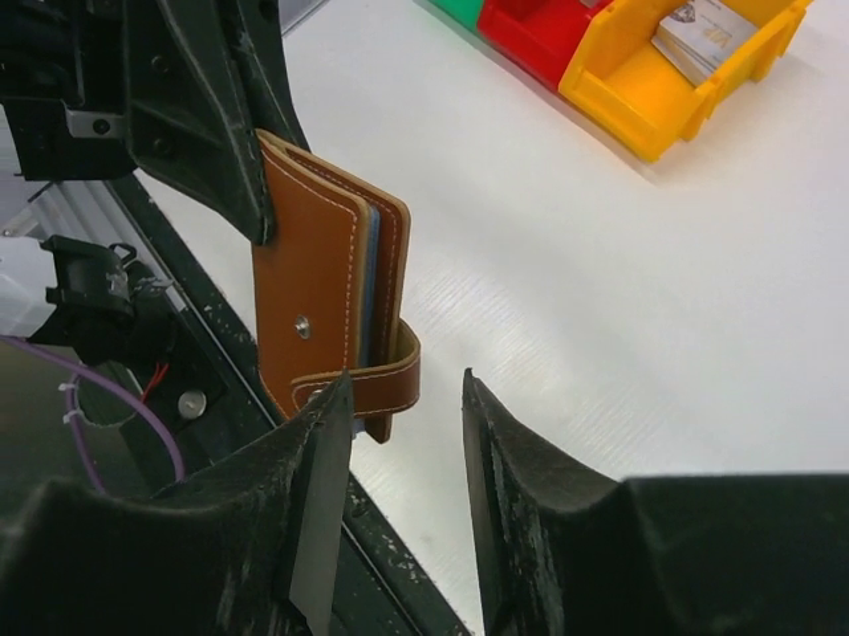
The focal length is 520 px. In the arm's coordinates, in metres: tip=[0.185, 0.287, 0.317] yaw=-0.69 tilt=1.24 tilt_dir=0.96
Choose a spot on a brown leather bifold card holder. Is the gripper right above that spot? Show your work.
Brown leather bifold card holder: pixel (328, 277)
Where the gripper would land: (425, 406)
Error right in the image ≈ -0.022 m
Error up in the image ≈ 0.033 m
Image right, in the arm's axes = (cos(yaw), sin(yaw)) = (cos(-0.69), sin(-0.69)) = (0.771, -0.637)
Image up, in the arm's axes = (-sin(yaw), cos(yaw)) = (0.637, 0.771)
Move = error right × image right + error up × image up = -0.022 × (0.771, -0.637) + 0.033 × (0.637, 0.771) = (0.004, 0.039) m
Goal = tip + move = (0.185, 0.287) + (0.004, 0.039) = (0.189, 0.326) m
Distance to move = √(0.004² + 0.039²) = 0.039 m
Lined up (within 0.02 m)? 0.039 ≥ 0.02, so no
